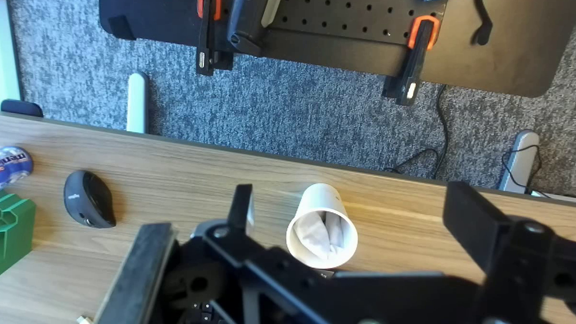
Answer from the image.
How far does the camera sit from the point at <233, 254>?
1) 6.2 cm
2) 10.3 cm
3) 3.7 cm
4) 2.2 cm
2

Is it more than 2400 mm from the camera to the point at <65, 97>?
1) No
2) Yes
1

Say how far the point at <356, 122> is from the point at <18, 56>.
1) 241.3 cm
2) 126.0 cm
2

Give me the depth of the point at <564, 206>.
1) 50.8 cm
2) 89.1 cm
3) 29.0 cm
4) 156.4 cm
1

